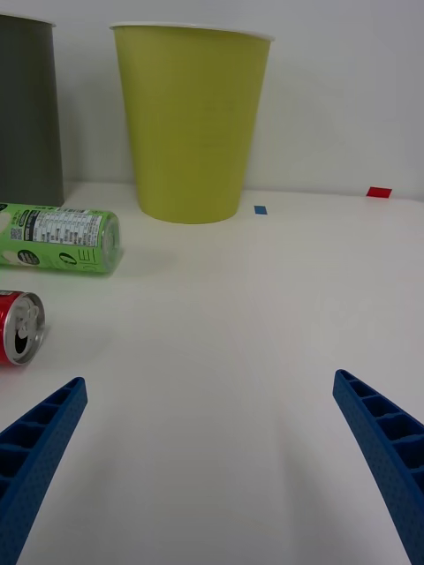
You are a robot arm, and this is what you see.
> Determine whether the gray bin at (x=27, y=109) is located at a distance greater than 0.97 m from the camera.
no
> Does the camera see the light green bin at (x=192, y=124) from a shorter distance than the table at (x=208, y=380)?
no
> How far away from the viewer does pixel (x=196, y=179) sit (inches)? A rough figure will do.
18 in
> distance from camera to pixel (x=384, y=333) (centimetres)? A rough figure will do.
31 cm
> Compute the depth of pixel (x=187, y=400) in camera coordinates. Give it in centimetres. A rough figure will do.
24 cm
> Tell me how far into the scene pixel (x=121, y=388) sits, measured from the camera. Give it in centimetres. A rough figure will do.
24 cm
